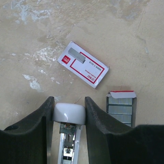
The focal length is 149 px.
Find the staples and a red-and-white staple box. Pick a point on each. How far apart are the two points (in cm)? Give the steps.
Staples: pixel (121, 110), depth ≈ 21.8 cm
Red-and-white staple box: pixel (83, 64), depth ≈ 21.3 cm
Difference across the image ≈ 8.7 cm
Depth difference = 21.8 - 21.3 = 0.5 cm
Total distance = sqrt(difference across the image^2 + depth difference^2) = sqrt(8.7^2 + 0.5^2) = 8.7 cm
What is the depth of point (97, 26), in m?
0.226
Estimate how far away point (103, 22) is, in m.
0.225
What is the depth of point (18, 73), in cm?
23.8
